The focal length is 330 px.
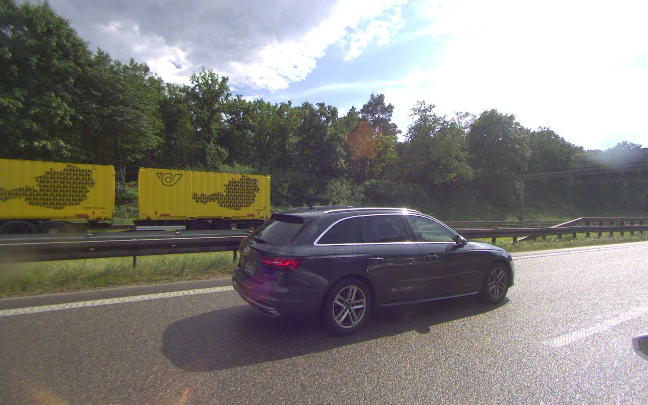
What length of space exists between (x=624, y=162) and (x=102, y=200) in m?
50.5

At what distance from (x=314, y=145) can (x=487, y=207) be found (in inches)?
1207

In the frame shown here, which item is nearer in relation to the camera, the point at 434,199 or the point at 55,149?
the point at 55,149

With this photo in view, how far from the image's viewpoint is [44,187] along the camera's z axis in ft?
52.4

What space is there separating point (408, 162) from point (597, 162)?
23530 mm

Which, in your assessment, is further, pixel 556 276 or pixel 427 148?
pixel 427 148

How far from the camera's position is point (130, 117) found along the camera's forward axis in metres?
27.4

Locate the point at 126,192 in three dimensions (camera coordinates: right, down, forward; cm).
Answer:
(-1058, -63, 1755)

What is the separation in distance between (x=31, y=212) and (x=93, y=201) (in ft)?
7.94

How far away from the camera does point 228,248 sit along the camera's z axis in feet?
10.7

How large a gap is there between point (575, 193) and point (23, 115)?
302ft

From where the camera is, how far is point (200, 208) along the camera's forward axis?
19.5m

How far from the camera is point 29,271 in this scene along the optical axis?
246 inches

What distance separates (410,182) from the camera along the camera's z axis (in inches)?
1847

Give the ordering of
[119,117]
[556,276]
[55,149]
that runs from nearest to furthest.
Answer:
1. [556,276]
2. [55,149]
3. [119,117]

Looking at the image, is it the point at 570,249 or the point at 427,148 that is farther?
the point at 427,148

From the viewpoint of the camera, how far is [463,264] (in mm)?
4875

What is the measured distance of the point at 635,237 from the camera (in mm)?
16971

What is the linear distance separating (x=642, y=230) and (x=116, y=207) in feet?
93.9

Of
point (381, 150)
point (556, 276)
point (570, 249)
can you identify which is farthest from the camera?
point (381, 150)

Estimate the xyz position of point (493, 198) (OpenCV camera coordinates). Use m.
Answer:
(28.28, -0.96, 56.37)

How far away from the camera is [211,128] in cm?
4137

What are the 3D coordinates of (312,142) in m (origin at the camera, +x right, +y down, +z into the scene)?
(-1.75, -7.18, 40.05)
